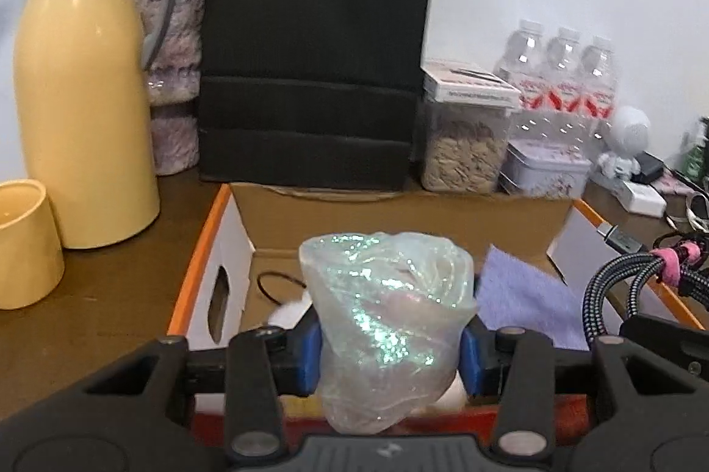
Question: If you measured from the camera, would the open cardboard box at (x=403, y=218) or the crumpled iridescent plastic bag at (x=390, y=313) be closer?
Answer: The closer one is the crumpled iridescent plastic bag.

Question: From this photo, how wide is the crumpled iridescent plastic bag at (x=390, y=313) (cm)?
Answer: Close to 4.0 centimeters.

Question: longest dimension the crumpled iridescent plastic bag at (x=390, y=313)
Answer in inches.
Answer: I'd put the crumpled iridescent plastic bag at (x=390, y=313) at 2.3 inches.

